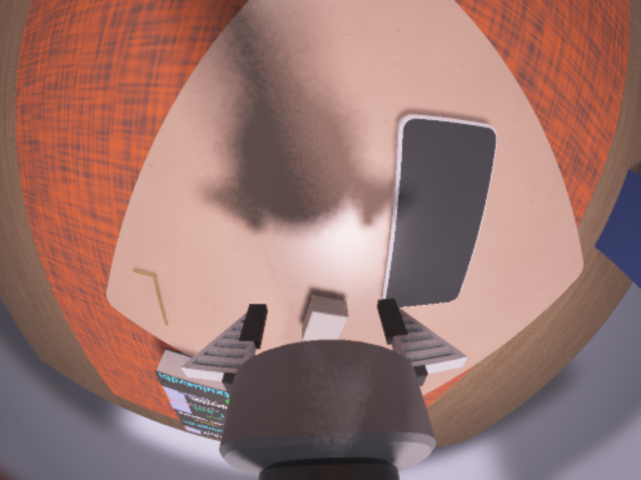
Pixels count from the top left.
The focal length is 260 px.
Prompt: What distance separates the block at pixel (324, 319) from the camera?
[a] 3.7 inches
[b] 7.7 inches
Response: b

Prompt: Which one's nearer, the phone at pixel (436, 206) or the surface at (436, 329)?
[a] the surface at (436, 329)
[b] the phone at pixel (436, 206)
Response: b

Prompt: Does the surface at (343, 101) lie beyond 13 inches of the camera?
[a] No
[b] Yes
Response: a

